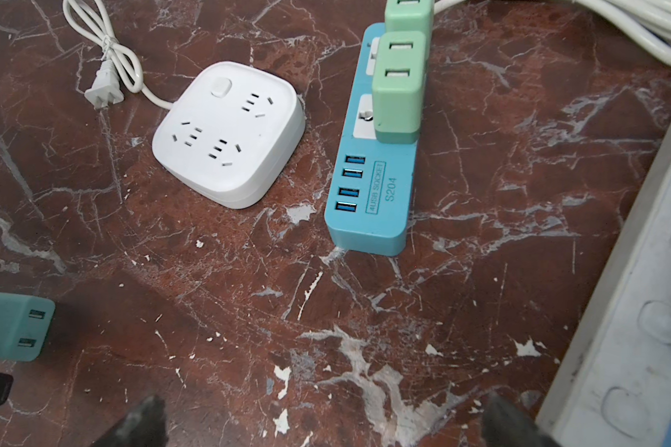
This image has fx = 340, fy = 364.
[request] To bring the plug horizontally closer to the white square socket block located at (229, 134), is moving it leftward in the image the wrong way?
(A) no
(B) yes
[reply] B
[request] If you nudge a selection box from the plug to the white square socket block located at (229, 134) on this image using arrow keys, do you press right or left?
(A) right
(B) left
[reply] A
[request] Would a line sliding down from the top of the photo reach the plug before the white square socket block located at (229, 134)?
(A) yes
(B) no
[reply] B
